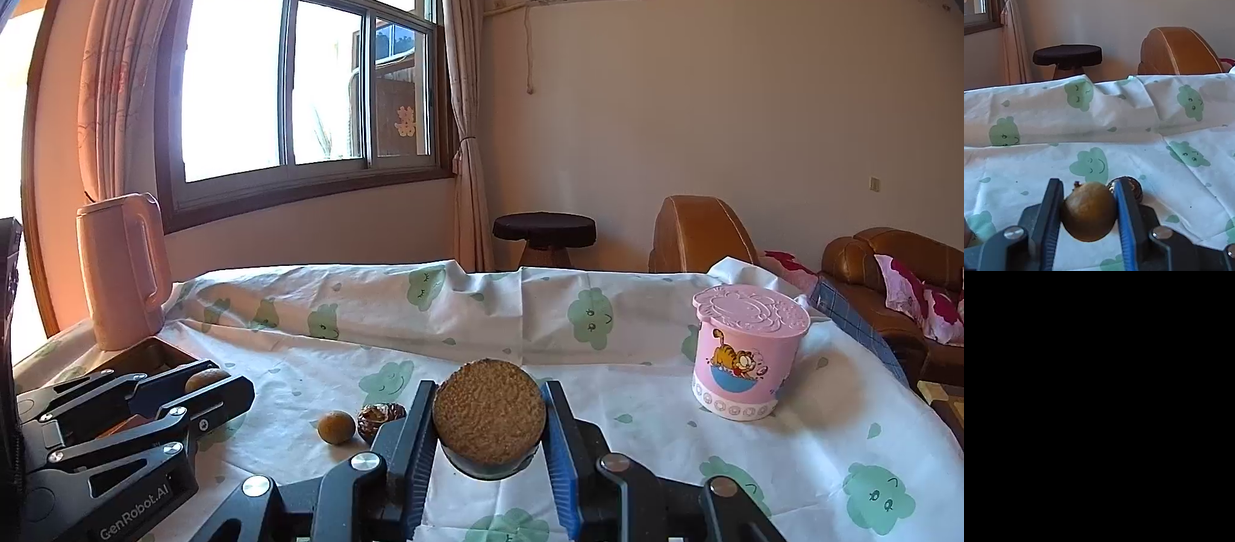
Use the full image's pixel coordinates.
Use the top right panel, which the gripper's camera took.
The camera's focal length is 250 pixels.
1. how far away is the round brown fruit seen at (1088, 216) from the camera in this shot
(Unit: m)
Depth: 0.100m.
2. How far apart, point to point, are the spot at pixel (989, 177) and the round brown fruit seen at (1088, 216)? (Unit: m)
It comes to 0.205m.
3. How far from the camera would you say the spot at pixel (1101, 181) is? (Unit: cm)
26.5cm or so.
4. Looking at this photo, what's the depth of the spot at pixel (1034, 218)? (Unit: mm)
Close to 90mm.
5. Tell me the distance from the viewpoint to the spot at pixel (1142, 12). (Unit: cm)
About 215.9cm from the camera.
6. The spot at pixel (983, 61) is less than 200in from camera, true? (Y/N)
Y.
